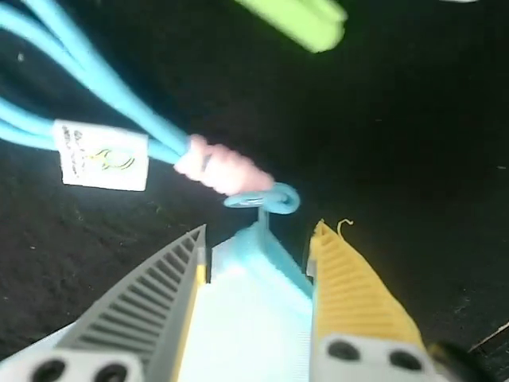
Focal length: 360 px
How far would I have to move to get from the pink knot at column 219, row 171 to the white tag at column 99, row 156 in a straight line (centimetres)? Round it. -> ~5 centimetres
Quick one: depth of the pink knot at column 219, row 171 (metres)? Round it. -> The pink knot at column 219, row 171 sits about 0.15 metres away.
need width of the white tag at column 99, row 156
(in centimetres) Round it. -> I'd say 3 centimetres.
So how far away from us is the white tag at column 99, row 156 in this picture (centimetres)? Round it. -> 14 centimetres or so.
